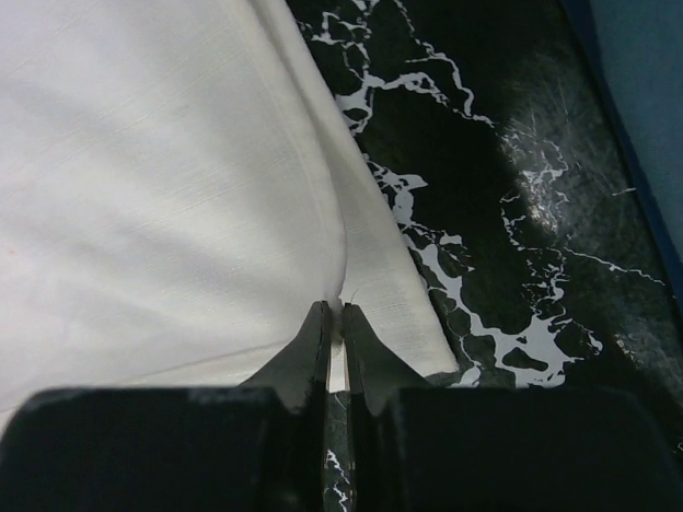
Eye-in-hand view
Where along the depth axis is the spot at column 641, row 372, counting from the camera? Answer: around 16.5 cm
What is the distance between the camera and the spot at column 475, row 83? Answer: around 13.4 cm
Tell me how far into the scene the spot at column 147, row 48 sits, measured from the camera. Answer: around 15.0 cm
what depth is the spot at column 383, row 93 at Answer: around 14.1 cm
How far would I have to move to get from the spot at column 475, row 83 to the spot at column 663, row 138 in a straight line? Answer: around 5.5 cm
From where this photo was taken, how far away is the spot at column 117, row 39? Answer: around 15.1 cm
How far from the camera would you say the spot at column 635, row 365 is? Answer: around 16.4 cm
